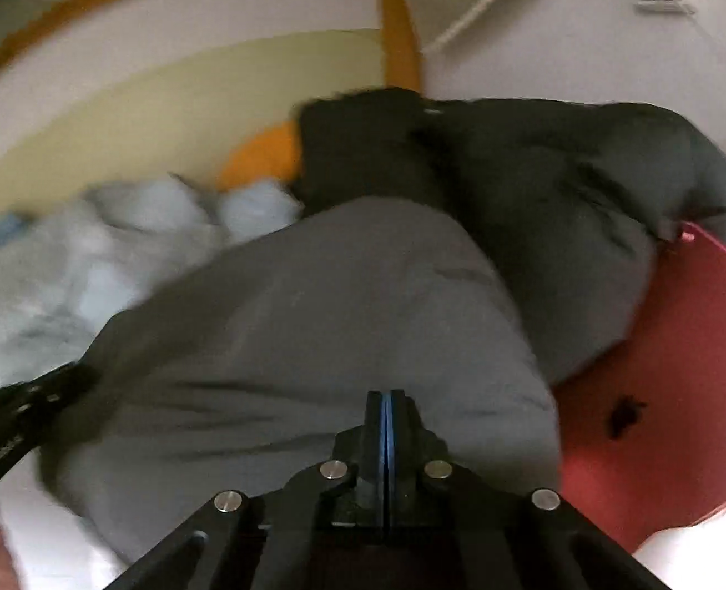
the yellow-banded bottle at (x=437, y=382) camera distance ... not in the image
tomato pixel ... not in frame
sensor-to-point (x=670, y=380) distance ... 136 mm
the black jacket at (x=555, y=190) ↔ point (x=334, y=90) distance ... 798 mm
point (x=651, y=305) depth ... 171 mm
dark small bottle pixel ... dark small bottle not found
